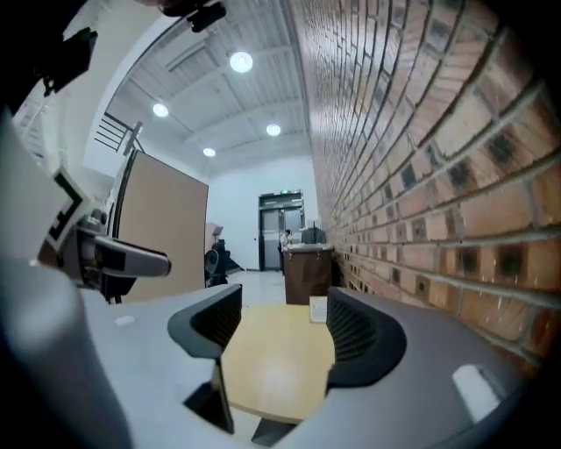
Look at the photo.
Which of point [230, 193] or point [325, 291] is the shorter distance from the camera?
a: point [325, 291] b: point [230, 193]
a

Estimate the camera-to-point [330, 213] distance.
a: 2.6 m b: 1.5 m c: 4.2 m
b

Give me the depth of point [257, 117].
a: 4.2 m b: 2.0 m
a

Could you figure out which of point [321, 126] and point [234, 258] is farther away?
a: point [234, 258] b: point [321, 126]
a

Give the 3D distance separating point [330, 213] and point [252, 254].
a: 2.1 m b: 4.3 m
b

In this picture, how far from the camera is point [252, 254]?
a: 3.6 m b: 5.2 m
b

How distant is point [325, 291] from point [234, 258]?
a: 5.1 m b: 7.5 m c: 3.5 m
a

